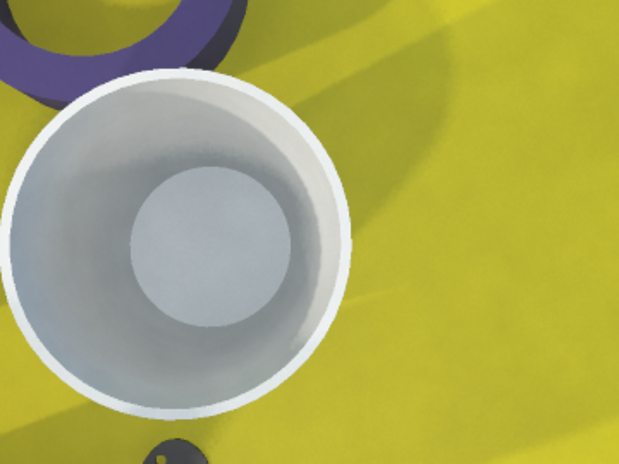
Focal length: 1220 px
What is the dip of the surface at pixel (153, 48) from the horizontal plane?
Approximately 0 degrees
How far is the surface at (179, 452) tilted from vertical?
Approximately 89 degrees
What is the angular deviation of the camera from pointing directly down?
Approximately 1 degree
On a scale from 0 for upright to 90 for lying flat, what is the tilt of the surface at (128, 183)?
Approximately 9 degrees
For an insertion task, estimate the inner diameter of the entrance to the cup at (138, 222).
Approximately 89 millimeters
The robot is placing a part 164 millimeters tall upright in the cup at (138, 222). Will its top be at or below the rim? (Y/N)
N
